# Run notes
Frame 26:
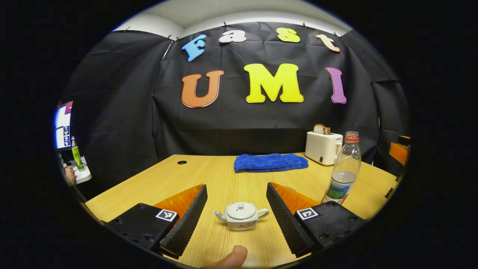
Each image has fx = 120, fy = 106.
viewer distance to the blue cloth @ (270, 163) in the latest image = 45.3 centimetres
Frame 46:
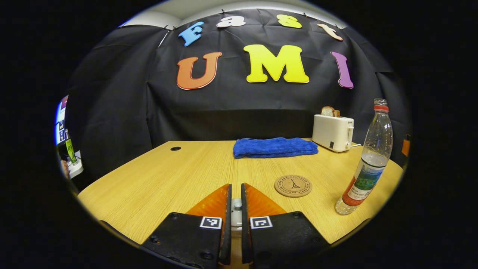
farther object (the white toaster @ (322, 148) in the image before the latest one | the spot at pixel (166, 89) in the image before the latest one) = The spot at pixel (166, 89) in the image before the latest one
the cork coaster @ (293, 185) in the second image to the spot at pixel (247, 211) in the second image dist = 17.9 centimetres
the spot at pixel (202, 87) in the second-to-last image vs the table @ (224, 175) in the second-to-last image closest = The table @ (224, 175) in the second-to-last image
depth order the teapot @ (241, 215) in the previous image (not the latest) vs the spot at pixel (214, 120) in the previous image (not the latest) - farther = The spot at pixel (214, 120) in the previous image (not the latest)
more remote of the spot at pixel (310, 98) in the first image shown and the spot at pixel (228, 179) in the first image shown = The spot at pixel (310, 98) in the first image shown
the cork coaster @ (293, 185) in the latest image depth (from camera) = 21.7 centimetres
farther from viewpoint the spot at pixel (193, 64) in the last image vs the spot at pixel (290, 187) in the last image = The spot at pixel (193, 64) in the last image
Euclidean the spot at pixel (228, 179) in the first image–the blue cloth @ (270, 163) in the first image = 18.3 centimetres
